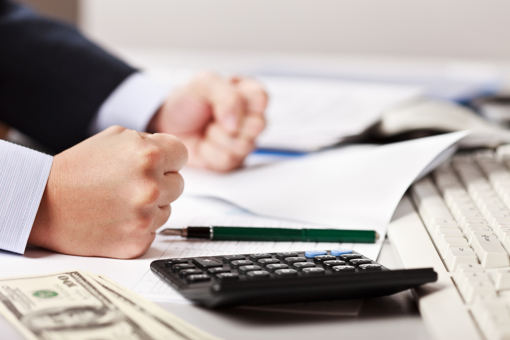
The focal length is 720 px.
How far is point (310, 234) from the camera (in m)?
0.459
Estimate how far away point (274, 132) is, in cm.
70.9
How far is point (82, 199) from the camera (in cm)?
41.7
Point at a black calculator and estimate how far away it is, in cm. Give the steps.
Position in the image: (285, 278)
Edge pixels: (156, 273), (436, 276)
Size in the image = √((436 - 156)² + (276 - 273)²) = 280 px
Real size ≈ 14.4 cm
Depth = focal length · real size / size in the image = 720 · 14.4 / 280 = 37.0 cm
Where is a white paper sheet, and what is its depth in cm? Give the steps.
Position in the image: (328, 182)
Edge pixels: (185, 192), (467, 133)
Size in the image = √((467 - 185)² + (192 - 133)²) = 288 px
Real size ≈ 20.7 cm
Depth = focal length · real size / size in the image = 720 · 20.7 / 288 = 51.8 cm
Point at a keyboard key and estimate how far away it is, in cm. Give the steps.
Position in the image: (477, 290)
Edge pixels: (460, 292), (494, 288)
Size in the image = √((494 - 460)² + (292 - 288)²) = 34 px
Real size ≈ 1.8 cm
Depth = focal length · real size / size in the image = 720 · 1.8 / 34 = 38.1 cm
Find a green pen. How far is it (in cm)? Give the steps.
Position in the image: (273, 234)
Edge pixels: (161, 231), (377, 237)
Size in the image = √((377 - 161)² + (237 - 231)²) = 216 px
Real size ≈ 13.7 cm
Depth = focal length · real size / size in the image = 720 · 13.7 / 216 = 45.7 cm
